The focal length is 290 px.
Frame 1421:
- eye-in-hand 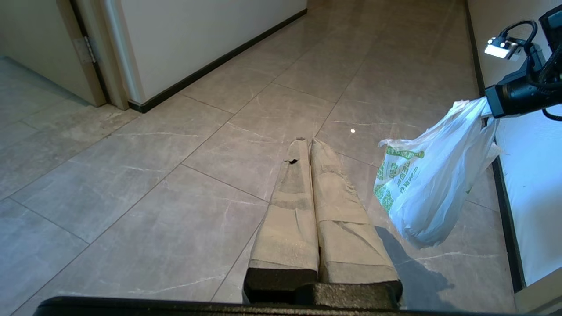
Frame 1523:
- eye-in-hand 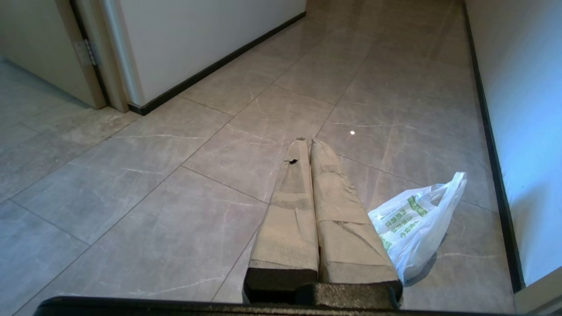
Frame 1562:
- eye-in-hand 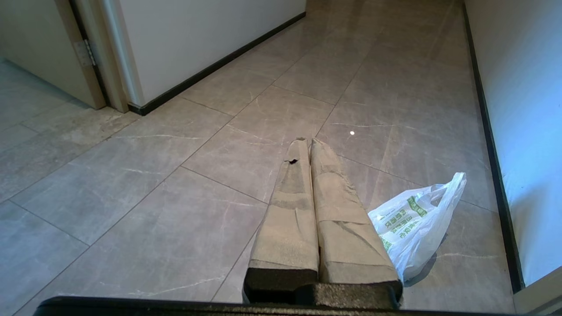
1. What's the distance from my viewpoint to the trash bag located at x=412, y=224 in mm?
Roughly 827 mm.
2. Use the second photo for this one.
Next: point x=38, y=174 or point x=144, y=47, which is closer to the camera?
It looks like point x=38, y=174 is nearer.
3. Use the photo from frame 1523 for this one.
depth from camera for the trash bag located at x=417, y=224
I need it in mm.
About 820 mm.
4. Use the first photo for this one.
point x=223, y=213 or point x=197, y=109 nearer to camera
Looks like point x=223, y=213.
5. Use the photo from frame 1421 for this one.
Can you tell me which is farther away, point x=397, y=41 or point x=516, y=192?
point x=397, y=41
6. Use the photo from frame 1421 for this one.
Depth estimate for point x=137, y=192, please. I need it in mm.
The camera is 995 mm from point x=137, y=192.
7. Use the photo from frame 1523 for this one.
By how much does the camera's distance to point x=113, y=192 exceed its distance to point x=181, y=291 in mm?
215 mm more distance.
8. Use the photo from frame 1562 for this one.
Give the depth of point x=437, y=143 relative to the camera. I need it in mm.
Point x=437, y=143 sits about 1427 mm away.
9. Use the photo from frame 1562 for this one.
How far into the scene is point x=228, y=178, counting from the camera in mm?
Depth: 1101 mm.
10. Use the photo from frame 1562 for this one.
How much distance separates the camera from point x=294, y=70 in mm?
Roughly 1858 mm.
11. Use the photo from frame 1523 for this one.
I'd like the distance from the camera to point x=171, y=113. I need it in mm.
I'd estimate 1369 mm.
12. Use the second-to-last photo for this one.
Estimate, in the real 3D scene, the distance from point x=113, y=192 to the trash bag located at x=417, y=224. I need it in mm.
Estimated: 993 mm.
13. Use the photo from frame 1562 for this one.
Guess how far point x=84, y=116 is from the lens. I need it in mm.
About 1279 mm from the camera.
